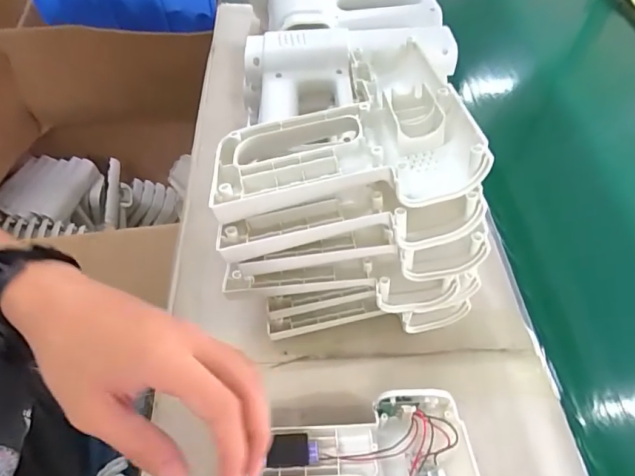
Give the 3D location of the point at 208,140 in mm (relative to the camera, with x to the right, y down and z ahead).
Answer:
(-149, -133, 614)

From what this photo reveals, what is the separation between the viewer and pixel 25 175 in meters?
1.228

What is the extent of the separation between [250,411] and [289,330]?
15.1cm

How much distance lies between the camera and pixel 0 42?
3.351ft

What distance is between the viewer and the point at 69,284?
0.265m

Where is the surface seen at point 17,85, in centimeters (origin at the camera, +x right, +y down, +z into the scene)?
(-72.8, -37.1, 108.3)

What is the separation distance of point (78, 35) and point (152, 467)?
102.4 centimetres

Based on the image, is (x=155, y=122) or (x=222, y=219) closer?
(x=222, y=219)

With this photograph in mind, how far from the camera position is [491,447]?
35.6cm

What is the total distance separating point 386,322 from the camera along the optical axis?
0.416m

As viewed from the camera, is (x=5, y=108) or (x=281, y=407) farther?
(x=5, y=108)

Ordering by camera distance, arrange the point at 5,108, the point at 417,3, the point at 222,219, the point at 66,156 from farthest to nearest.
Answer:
1. the point at 66,156
2. the point at 5,108
3. the point at 417,3
4. the point at 222,219

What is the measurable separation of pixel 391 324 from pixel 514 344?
0.114 m

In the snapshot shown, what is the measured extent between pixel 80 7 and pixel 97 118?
29.3 centimetres

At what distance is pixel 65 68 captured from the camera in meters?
1.051

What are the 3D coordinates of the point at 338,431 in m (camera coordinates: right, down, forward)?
(0.016, 0.148, 0.344)

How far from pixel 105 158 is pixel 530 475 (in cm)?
125.4

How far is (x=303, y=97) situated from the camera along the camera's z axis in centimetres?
45.1

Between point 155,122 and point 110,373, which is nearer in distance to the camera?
point 110,373

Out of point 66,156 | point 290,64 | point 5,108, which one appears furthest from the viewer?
point 66,156

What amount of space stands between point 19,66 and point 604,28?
4.439ft

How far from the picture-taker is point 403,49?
0.406 metres

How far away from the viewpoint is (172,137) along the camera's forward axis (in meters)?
1.208
